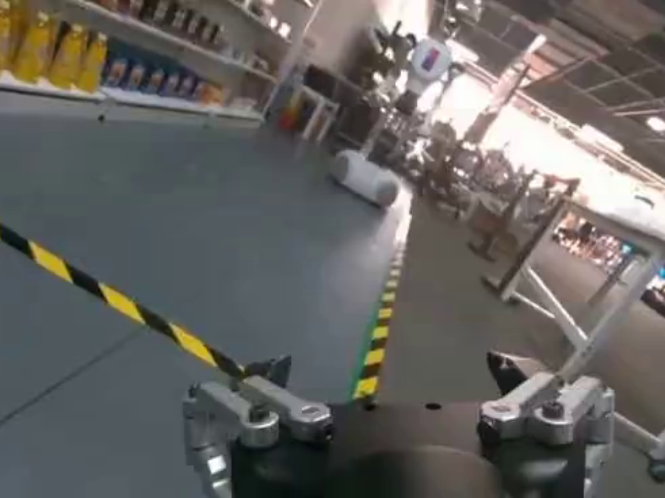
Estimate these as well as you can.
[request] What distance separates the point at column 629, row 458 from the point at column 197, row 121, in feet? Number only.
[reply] 9.9
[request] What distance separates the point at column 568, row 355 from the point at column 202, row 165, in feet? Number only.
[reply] 7.8
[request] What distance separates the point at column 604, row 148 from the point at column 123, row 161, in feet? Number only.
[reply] 22.1
